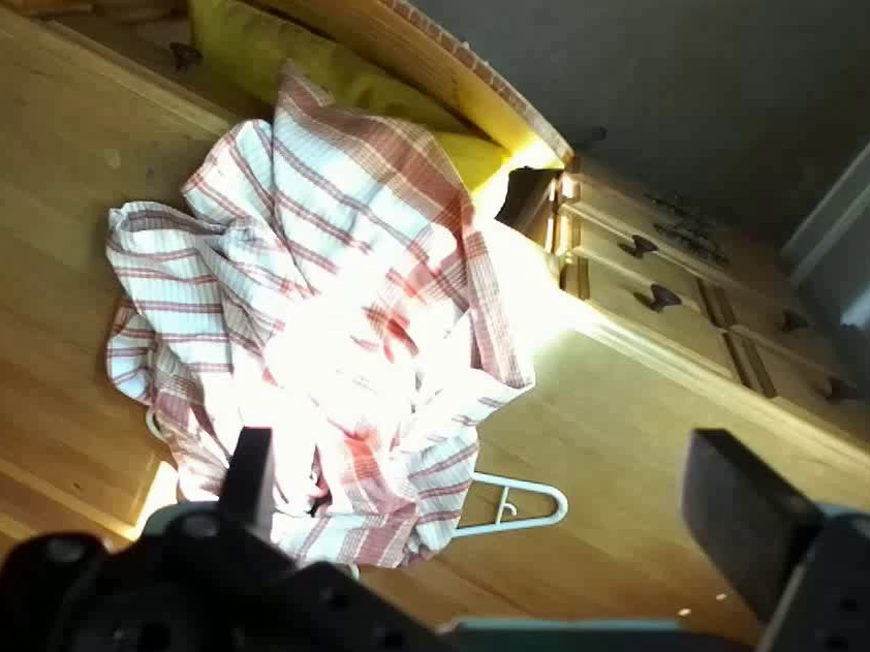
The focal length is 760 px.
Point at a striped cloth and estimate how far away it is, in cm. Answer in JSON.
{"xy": [311, 323], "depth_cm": 63.6}
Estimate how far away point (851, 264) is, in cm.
105.8
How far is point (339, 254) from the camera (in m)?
0.619
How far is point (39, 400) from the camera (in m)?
0.806
